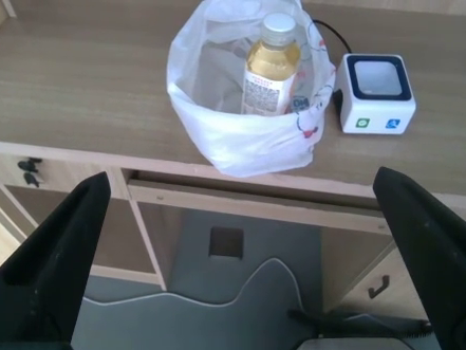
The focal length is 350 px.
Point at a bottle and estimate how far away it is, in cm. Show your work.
Location: (273, 59)
Edges: (246, 59), (296, 71)
Apparent span = √((296 − 246)² + (71 − 59)²) = 51 px
Physical span ≈ 6.1 cm
Distance = focal length × physical span / apparent span = 350 × 6.1 / 51 = 41.9 cm
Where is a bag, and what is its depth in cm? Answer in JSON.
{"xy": [254, 144], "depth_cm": 42.1}
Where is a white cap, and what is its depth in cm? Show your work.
Location: (279, 21)
Edges: (262, 29), (294, 29)
Apparent span = 294 − 262 = 32 px
Physical span ≈ 3.4 cm
Distance = focal length × physical span / apparent span = 350 × 3.4 / 32 = 37.2 cm
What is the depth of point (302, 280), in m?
1.12
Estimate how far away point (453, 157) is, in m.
0.51
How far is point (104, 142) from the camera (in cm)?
51.6
